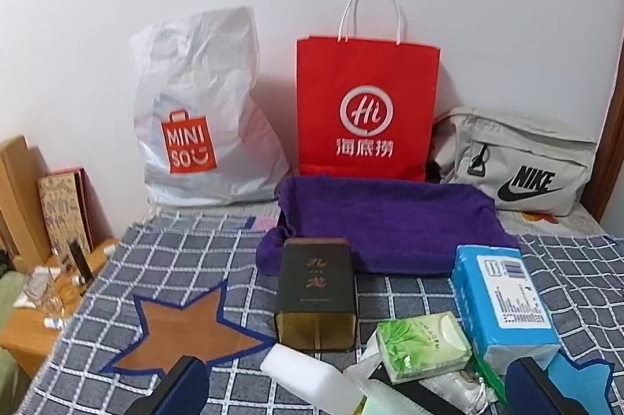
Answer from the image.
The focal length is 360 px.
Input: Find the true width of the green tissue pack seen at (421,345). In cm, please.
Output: I'd put it at 5.6 centimetres.
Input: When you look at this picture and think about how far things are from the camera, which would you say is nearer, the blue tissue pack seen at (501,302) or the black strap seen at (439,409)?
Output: The black strap sits closer.
